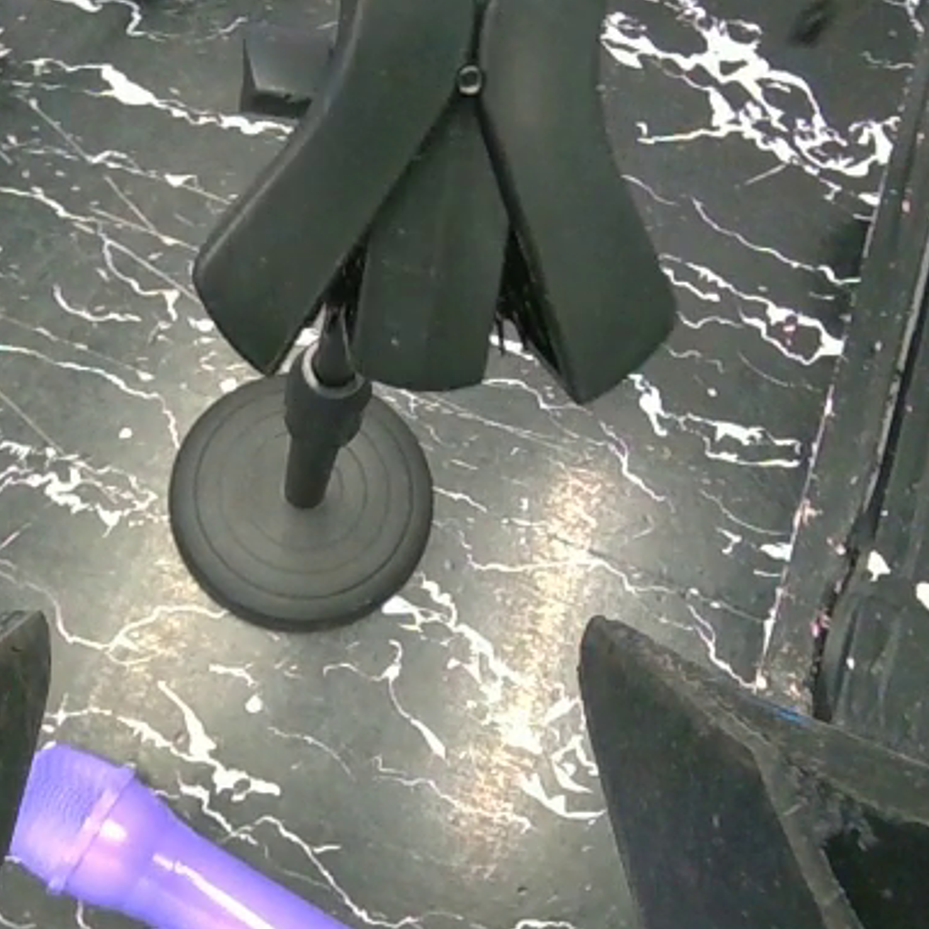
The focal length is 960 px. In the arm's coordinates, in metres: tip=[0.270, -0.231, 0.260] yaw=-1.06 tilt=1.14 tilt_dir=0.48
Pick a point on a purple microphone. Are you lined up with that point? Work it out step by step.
Purple microphone: pixel (268, 927)
Spot straight below the gripper: (273, 726)
Offset right in the picture ≈ -0.001 m
Offset up in the picture ≈ -0.072 m
Picture right, in the arm's axes = (cos(yaw), sin(yaw)) = (cos(-1.06), sin(-1.06)) = (0.489, -0.872)
Picture up, in the arm's axes = (-sin(yaw), cos(yaw)) = (0.872, 0.489)
Move = offset right · picture right + offset up · picture up = -0.001 · (0.489, -0.872) + (-0.072) · (0.872, 0.489) = (-0.063, -0.034) m
New position = tip + move = (0.270, -0.231) + (-0.063, -0.034) = (0.207, -0.265) m
Distance to move = √((-0.063)² + (-0.034)²) = 0.072 m
Lined up (within 0.02 m)? 0.072 ≥ 0.02, so no
